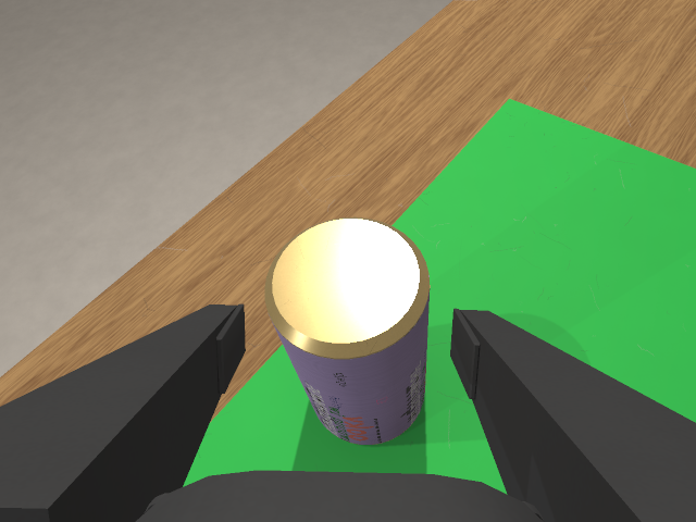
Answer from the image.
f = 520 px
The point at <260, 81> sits 1.84m from the camera.
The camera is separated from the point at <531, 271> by 0.34m.
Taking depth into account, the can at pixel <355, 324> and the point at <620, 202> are 0.26m apart.
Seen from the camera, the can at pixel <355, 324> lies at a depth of 0.19m.
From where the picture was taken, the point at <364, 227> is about 0.22m away.
